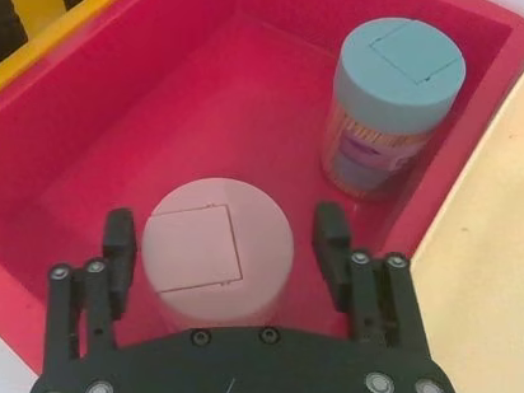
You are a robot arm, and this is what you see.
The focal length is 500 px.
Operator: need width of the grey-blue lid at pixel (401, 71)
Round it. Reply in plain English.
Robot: The breadth of the grey-blue lid at pixel (401, 71) is about 5cm.
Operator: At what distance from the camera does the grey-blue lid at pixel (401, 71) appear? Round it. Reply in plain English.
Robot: The grey-blue lid at pixel (401, 71) sits 20cm from the camera.
